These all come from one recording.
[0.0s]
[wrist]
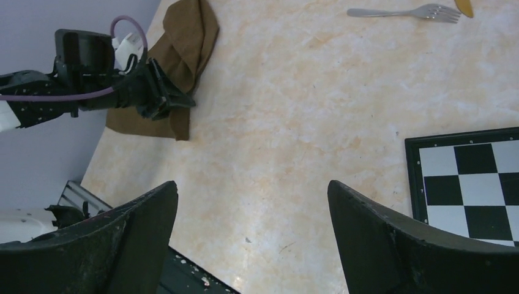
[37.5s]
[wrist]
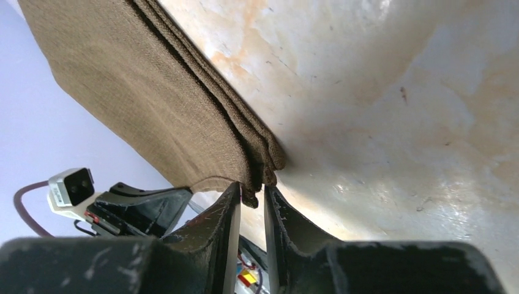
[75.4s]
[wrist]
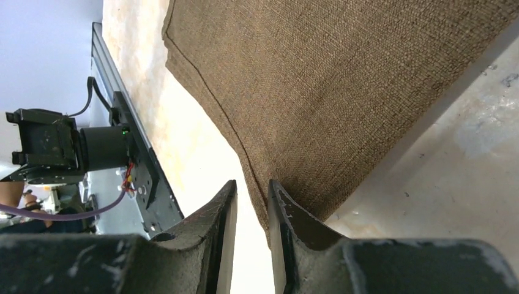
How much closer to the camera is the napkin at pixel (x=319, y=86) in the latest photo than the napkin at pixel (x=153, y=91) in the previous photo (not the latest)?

6.2 centimetres.

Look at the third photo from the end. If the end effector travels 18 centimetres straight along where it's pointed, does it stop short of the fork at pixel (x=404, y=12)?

Yes.

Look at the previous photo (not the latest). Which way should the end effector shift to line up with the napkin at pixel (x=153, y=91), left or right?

Left.

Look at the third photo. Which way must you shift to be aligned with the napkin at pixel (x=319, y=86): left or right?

Right.

